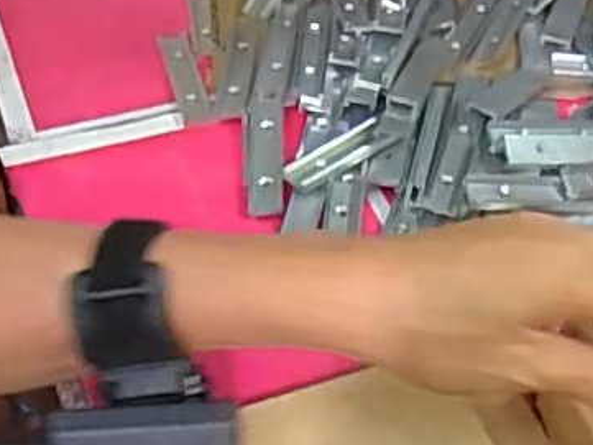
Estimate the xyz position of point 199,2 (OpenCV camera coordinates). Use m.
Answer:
(-0.063, -0.143, 0.607)

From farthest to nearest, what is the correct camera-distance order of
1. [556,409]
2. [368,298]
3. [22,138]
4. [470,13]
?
1. [470,13]
2. [22,138]
3. [556,409]
4. [368,298]

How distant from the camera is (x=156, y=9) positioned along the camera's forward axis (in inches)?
23.91

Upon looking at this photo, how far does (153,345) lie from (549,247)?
5.58 inches

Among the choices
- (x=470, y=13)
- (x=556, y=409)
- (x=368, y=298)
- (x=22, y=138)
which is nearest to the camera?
(x=368, y=298)

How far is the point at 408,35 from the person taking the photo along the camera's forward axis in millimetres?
563

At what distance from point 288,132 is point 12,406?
246 mm

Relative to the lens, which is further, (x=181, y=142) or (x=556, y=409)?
(x=181, y=142)

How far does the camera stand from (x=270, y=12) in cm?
59.4

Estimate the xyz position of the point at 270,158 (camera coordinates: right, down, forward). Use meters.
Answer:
(-0.014, -0.035, 0.508)

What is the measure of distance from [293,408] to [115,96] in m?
0.233

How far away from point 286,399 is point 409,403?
5.6 cm

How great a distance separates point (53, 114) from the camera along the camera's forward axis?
54.0 centimetres

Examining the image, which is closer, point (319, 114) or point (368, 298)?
point (368, 298)

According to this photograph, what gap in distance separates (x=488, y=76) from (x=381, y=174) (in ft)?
0.341

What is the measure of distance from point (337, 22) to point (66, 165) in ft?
0.600

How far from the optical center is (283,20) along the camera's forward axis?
58.8cm

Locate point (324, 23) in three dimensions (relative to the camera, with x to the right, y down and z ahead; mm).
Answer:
(17, -121, 568)

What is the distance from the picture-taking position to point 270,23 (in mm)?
583

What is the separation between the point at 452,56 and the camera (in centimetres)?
56.8

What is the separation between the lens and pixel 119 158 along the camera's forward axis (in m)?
0.520

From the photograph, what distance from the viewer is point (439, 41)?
1.899 ft

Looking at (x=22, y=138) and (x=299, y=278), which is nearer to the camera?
(x=299, y=278)
